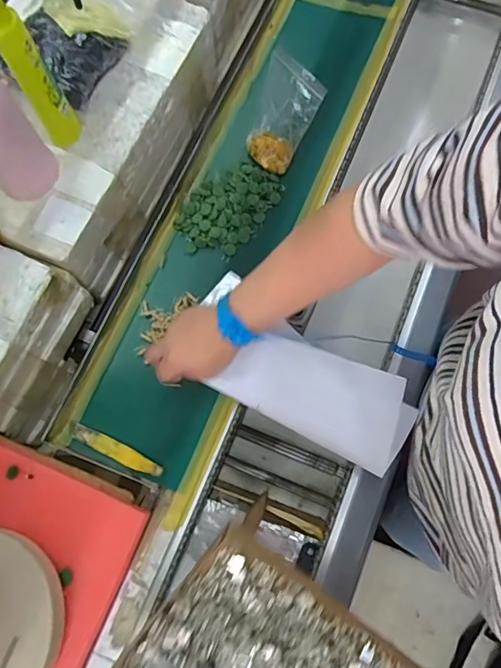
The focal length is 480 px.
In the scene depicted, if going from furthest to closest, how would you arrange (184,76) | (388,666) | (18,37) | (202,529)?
(184,76) → (202,529) → (18,37) → (388,666)

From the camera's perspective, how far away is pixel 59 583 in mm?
531

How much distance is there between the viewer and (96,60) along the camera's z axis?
0.66 m

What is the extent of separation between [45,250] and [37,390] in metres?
0.18

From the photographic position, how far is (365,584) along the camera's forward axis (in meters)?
0.74

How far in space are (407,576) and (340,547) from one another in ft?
0.88

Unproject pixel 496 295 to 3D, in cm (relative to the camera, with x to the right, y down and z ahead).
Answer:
(14.7, -2.3, 28.0)

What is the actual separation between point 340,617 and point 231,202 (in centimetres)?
51.7

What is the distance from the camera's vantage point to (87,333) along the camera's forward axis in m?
0.72

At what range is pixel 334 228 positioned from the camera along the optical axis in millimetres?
432

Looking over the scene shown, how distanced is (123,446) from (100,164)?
374mm

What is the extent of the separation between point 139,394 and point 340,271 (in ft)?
1.05

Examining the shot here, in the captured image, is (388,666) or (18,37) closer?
(388,666)

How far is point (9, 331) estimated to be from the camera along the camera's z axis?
59.7 cm

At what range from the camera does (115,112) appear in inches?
27.05

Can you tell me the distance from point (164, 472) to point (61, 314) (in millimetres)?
256

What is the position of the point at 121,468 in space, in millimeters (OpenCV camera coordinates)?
(-157, 166, 597)

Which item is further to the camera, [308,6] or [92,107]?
[308,6]

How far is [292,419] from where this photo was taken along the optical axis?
0.53m

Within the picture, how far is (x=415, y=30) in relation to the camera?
92.0 cm

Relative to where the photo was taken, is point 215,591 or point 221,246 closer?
point 215,591

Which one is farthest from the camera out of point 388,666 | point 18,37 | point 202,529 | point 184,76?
point 184,76

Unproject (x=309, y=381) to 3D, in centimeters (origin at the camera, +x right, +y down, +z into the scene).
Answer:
(6.6, 5.3, 53.7)
